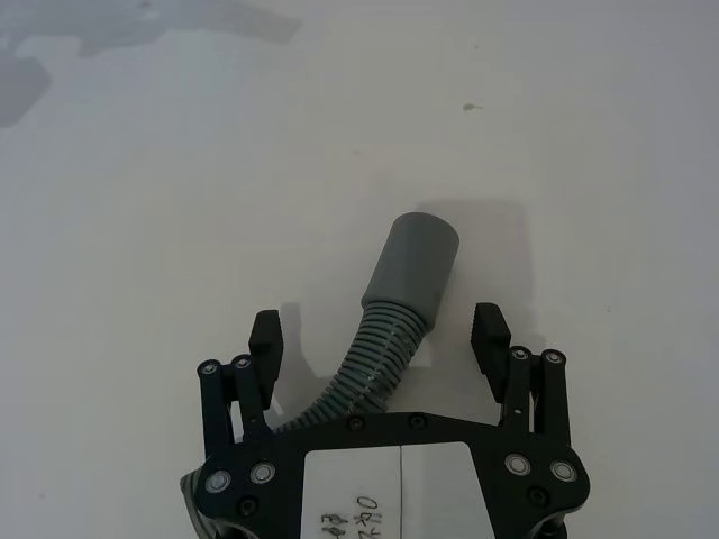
I need the actual distance from the spot at pixel (238, 151) to the long pipe seen at (411, 265), not the on-screen one.
A) 35 inches
B) 18 inches
C) 10 inches
D) 5 inches
=> D
depth of the spot at pixel (25, 456)
A) 29 inches
B) 7 inches
C) 15 inches
=> B
depth from camera for the long pipe seen at (411, 265)
A) 15 inches
B) 10 inches
C) 6 inches
D) 23 inches
=> C
